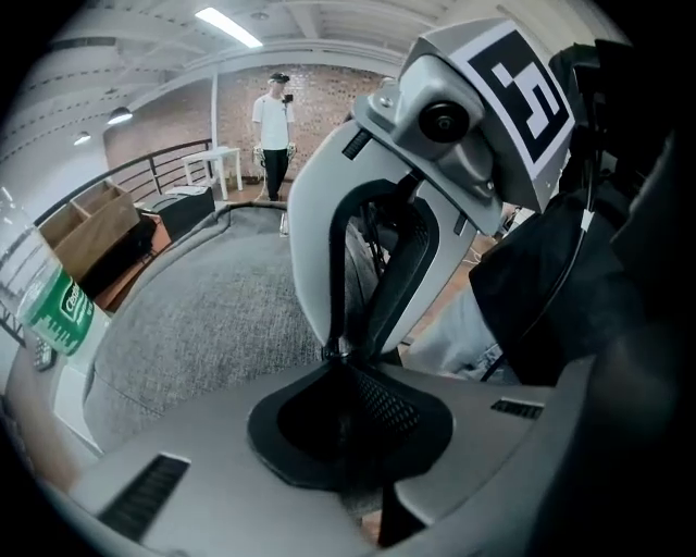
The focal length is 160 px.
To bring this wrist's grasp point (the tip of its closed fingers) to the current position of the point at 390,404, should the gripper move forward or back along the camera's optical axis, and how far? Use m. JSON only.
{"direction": "back", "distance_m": 0.061}

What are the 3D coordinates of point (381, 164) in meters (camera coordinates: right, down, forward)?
(0.020, -0.063, 0.081)

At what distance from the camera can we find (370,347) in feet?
0.347

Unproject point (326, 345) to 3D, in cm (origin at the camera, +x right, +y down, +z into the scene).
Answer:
(-1.2, 4.6, 10.4)

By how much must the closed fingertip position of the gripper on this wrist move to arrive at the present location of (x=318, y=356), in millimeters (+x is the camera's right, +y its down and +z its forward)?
(-28, 5, 3)

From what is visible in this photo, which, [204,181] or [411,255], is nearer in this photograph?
[411,255]

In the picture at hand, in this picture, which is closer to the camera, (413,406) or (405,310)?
(413,406)

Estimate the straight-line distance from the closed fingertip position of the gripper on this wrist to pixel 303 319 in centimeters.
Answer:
4.8

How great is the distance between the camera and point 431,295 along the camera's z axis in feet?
0.337

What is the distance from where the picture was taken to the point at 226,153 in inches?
73.37

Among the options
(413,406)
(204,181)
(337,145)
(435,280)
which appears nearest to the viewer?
(413,406)

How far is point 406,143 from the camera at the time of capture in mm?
71

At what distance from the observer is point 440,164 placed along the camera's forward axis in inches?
3.06

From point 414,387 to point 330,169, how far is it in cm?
10.8

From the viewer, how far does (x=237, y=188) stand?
8.197ft

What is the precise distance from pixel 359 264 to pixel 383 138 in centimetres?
15.2

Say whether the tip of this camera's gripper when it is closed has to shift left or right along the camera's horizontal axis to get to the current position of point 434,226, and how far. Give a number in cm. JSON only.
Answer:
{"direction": "right", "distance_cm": 4.8}

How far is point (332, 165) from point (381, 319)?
0.096m

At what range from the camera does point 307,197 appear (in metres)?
0.083

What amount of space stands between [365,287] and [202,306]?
0.157 metres

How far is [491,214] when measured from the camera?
9.2 cm

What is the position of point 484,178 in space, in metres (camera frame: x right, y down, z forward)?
(0.081, -0.057, 0.070)

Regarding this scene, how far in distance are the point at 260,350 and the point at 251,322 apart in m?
0.022

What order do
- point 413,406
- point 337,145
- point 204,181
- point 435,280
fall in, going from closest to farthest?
point 413,406 → point 337,145 → point 435,280 → point 204,181

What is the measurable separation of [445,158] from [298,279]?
0.110 metres

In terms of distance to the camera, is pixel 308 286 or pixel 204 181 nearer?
pixel 308 286

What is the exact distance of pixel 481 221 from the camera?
0.304ft
